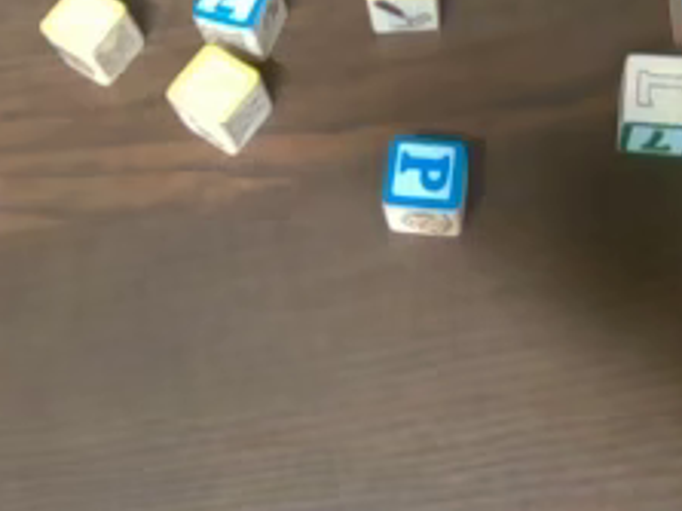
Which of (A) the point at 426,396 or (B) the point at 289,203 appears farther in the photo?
(B) the point at 289,203

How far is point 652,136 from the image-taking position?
39.0 cm

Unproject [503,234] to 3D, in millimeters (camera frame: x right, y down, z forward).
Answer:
(66, -9, 406)

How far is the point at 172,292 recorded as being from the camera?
0.419m

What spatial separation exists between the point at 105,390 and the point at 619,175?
228 mm

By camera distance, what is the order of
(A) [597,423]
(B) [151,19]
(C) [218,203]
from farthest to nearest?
(B) [151,19], (C) [218,203], (A) [597,423]

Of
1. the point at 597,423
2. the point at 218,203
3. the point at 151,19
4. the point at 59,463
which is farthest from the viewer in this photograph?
the point at 151,19

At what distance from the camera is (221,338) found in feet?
1.342

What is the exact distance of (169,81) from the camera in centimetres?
45.3

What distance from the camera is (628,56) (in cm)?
39.0

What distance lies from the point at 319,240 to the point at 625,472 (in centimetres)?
14.9

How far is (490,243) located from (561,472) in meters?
0.093

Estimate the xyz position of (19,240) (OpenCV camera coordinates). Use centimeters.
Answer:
(-14.2, -0.7, 43.7)

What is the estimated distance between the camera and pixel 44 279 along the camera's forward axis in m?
0.429

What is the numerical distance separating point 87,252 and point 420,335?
149 mm

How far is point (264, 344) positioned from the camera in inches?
15.97

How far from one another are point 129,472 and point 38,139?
0.160 m

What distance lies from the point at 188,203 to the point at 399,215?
0.317 feet

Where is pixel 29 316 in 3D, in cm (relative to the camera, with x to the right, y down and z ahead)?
(-13.3, 2.5, 42.5)

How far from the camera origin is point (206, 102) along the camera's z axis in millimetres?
412

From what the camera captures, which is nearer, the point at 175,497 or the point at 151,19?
the point at 175,497

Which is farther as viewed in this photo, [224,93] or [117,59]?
[117,59]

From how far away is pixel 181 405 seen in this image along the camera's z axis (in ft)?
1.320
